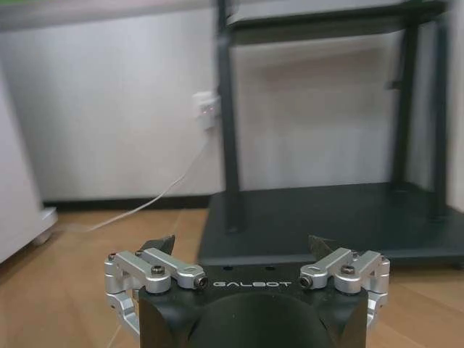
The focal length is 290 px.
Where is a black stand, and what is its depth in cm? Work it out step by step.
Pixel: (400, 220)
Opposite edges: (222, 132), (446, 132)
Apparent span = 446 - 222 = 224 px
Actual span ≈ 53.4 cm
Distance = focal length * actual span / apparent span = 290 * 53.4 / 224 = 69.1 cm
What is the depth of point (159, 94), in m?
0.990
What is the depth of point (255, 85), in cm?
94.9
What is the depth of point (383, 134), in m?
0.958
